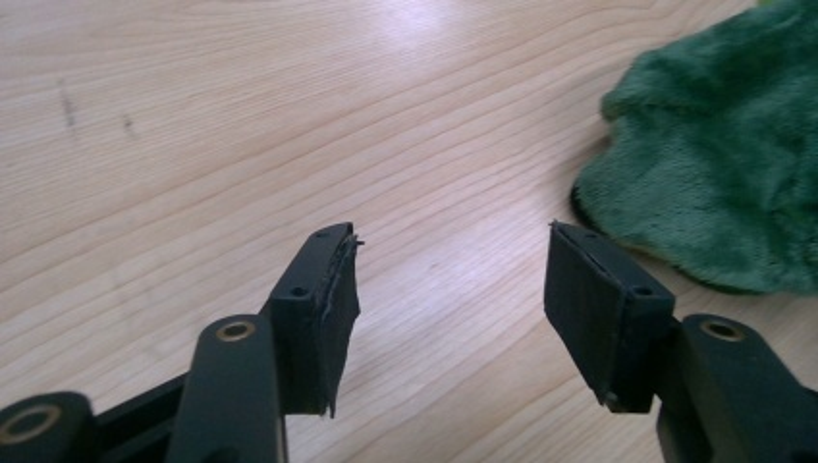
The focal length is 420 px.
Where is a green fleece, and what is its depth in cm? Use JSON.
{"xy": [697, 191], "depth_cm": 14.7}
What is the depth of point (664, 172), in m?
0.15
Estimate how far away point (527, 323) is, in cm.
15.7
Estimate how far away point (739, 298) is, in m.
0.17
